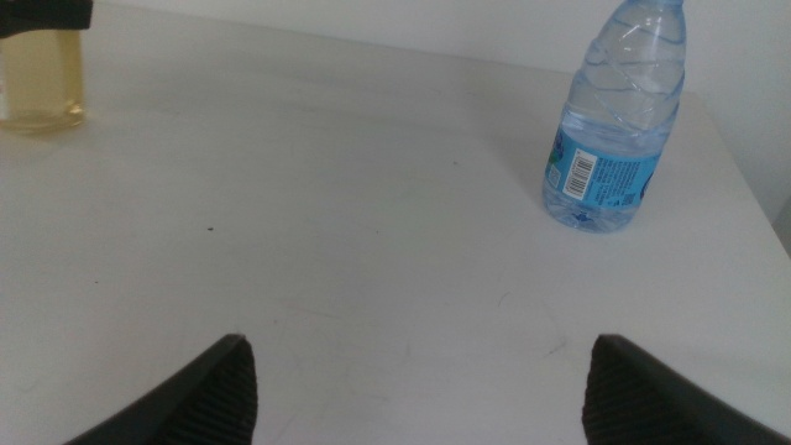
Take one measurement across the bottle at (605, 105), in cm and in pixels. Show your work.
Real size ≈ 6.2 cm
Opposite edges: (568, 93), (671, 128)
Size in the image = √((671 − 568)² + (128 − 93)²) = 109 px
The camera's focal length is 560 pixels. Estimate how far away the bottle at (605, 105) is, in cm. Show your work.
Depth = focal length × real size / size in the image = 560 × 6.2 / 109 = 31.9 cm
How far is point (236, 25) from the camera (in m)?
0.61
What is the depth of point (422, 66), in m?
0.57
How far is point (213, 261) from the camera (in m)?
0.33
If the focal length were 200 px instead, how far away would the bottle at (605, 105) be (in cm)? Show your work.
Depth = focal length × real size / size in the image = 200 × 6.2 / 109 = 11.4 cm
